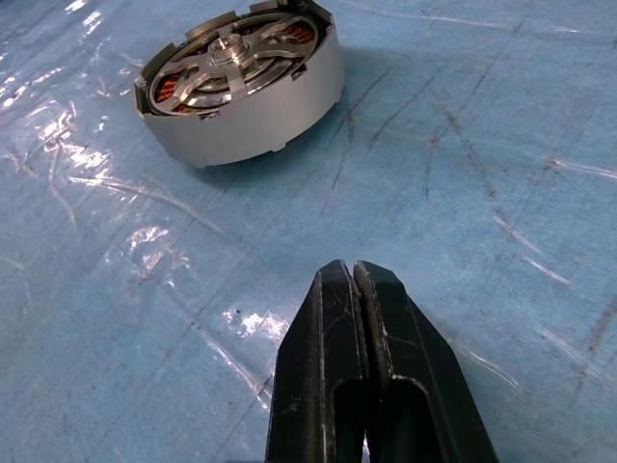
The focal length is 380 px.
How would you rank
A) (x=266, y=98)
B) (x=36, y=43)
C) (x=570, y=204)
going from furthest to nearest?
(x=36, y=43)
(x=266, y=98)
(x=570, y=204)

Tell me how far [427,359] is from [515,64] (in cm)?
13.7

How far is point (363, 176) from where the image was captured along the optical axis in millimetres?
145

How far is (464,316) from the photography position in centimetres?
10.6

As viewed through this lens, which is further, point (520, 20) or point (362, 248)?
point (520, 20)

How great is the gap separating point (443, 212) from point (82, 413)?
0.467ft

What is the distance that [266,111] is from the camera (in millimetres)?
140

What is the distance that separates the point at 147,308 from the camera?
149 mm

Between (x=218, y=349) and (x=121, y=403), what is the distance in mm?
39

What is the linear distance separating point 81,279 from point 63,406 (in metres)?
0.056

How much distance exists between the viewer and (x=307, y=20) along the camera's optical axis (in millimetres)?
162

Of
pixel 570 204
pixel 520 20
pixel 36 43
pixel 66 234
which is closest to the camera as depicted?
pixel 570 204

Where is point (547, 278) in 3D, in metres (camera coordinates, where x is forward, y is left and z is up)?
(0.103, -0.066, -0.012)

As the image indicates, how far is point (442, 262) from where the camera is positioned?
11.6 centimetres

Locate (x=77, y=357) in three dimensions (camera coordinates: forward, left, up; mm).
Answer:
(148, 89, -48)

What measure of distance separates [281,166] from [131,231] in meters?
0.078

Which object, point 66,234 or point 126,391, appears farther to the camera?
point 66,234

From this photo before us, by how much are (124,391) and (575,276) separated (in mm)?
145

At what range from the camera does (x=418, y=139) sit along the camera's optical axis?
0.477 ft

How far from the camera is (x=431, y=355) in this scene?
65mm

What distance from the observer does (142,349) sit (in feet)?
0.455

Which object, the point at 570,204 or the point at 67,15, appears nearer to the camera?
the point at 570,204

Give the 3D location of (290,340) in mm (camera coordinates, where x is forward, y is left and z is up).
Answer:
(71, 3, -20)
